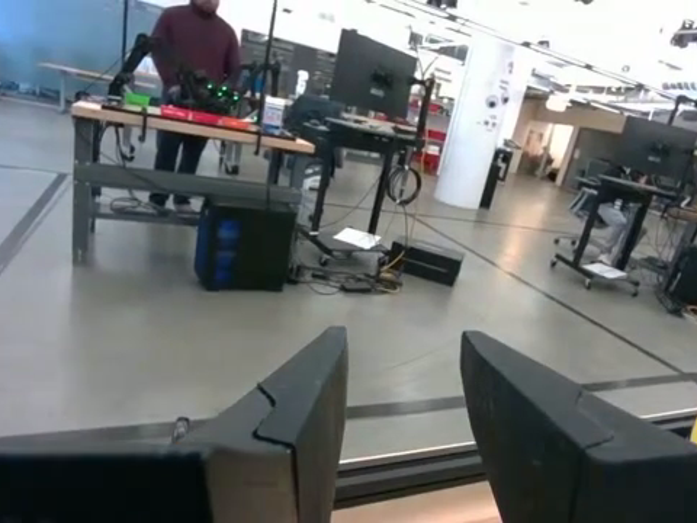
| depth of the spot at pixel column 84, row 379 | 5.4 ft |
| nearest to cam (the dark monitor located at column 373, row 73|the spot at pixel column 201, row 236) | the spot at pixel column 201, row 236 |
| spatial distance the spot at pixel column 7, row 66 to the dark monitor located at column 373, row 73 | 11.4 ft |
| the spot at pixel column 278, row 433 depth value | 0.2 ft |
| depth reading for the spot at pixel column 7, row 66 | 14.0 ft |
| estimated depth of the spot at pixel column 600, row 490 | 0.2 ft |
| depth at the spot at pixel column 98, row 417 | 4.9 ft |
